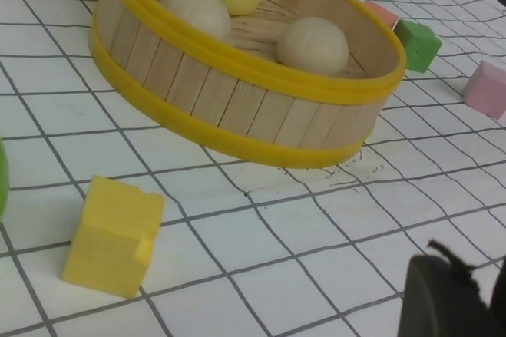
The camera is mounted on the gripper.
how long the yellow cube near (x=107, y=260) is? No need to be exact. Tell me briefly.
Around 48 millimeters, longest side.
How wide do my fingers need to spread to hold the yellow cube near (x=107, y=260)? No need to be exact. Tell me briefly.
About 34 millimeters, judging by the image.
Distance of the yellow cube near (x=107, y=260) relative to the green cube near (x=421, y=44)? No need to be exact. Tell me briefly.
My estimate is 438 millimeters.
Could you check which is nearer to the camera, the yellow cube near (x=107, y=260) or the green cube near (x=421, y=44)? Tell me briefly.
The nearer one is the yellow cube.
